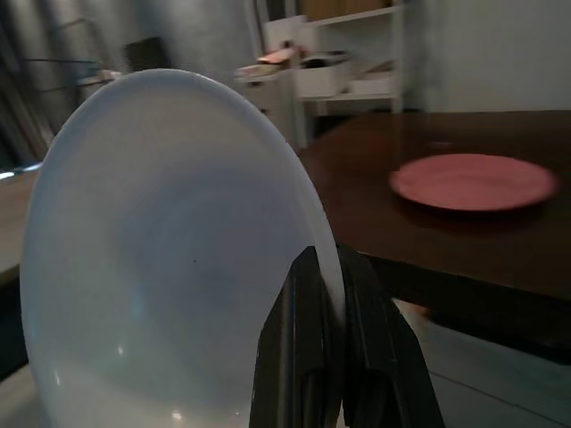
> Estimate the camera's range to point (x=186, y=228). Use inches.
5.7 inches
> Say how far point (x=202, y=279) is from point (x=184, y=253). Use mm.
13 millimeters
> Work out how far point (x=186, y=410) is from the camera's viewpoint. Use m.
0.138 meters
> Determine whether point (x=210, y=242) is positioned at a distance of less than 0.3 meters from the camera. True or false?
True
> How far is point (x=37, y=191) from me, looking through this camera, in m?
0.142 meters
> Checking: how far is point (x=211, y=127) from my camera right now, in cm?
11.7 centimeters
